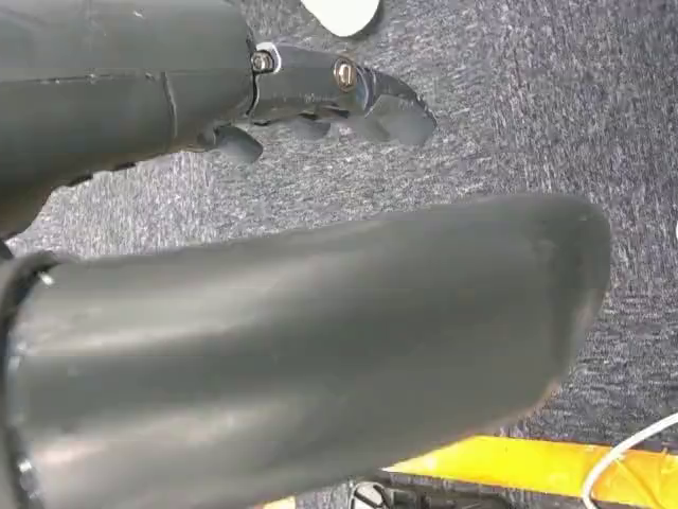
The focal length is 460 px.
1. Say which is nearer to the lens: pixel (350, 186) or pixel (617, 178).
Options: pixel (617, 178) | pixel (350, 186)
pixel (617, 178)
2. Give me the range from the camera to pixel (664, 243).
Options: 49 cm | 24 cm
49 cm
3. What's the as-the-crow-flies distance from pixel (480, 121) to pixel (571, 167)?
Options: 12 cm | 20 cm
12 cm
4. What's the length of the vector from pixel (617, 178) to pixel (289, 144)?
Options: 23 cm | 44 cm
44 cm
